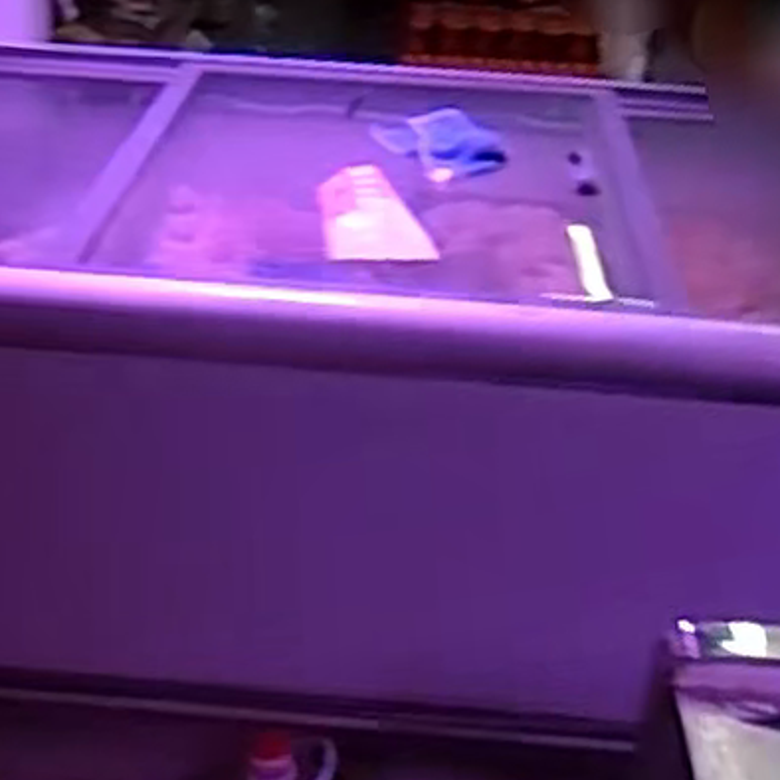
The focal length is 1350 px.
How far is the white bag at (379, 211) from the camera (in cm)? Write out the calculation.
Endpoints: (323, 250), (439, 250)
Physical size: about 13.2 cm
Apparent size = 439 - 323 = 116 px
Distance = focal length * physical size / apparent size = 1350 * 13.2 / 116 = 153.6 cm
